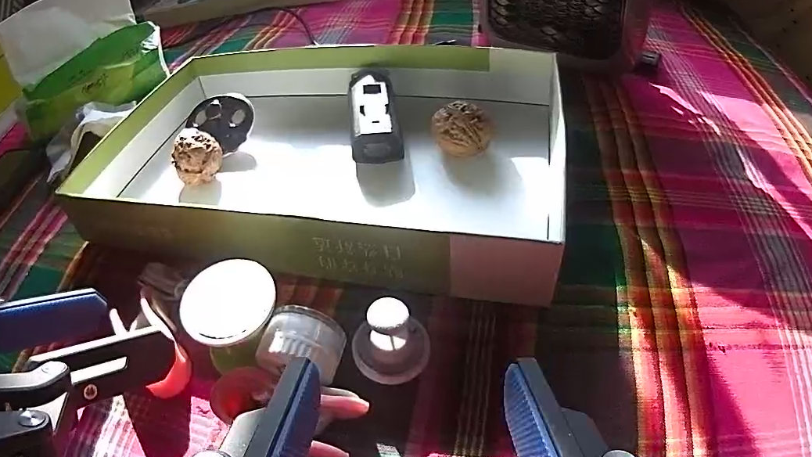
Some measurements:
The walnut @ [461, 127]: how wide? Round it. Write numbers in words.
Three centimetres.
